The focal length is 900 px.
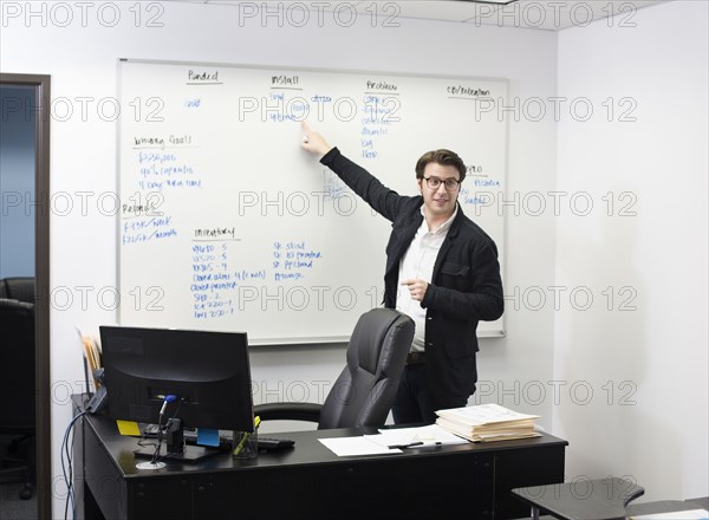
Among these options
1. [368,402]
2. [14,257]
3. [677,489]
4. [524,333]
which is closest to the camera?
[368,402]

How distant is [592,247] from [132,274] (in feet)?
7.27

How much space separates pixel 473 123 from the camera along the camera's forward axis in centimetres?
453

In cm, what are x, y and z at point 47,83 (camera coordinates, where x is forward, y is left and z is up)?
(387, 132, 76)

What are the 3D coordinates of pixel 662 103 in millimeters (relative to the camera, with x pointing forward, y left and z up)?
(3965, -1354, 689)

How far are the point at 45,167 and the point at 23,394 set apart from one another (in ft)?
4.15

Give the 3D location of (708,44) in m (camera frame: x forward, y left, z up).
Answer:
(3.70, -1.45, 0.89)

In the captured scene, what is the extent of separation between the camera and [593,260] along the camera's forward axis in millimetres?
4457

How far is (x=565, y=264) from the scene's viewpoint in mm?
4664

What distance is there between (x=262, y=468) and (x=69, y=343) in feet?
5.25

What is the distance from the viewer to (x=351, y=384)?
11.3 ft

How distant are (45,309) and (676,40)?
2.97 meters

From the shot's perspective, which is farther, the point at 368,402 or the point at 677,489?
the point at 677,489

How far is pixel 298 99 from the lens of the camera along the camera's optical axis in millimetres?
4227

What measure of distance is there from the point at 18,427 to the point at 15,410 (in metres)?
0.08

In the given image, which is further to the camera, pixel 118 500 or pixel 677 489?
pixel 677 489

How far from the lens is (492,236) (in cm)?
458

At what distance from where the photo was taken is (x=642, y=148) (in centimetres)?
410

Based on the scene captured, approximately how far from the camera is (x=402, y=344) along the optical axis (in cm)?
324

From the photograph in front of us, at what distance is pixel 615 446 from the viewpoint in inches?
171

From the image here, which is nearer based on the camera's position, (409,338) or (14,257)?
(409,338)

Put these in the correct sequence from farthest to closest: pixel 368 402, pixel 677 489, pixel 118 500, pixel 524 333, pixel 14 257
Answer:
1. pixel 14 257
2. pixel 524 333
3. pixel 677 489
4. pixel 368 402
5. pixel 118 500

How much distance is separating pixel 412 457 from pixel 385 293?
4.09 ft
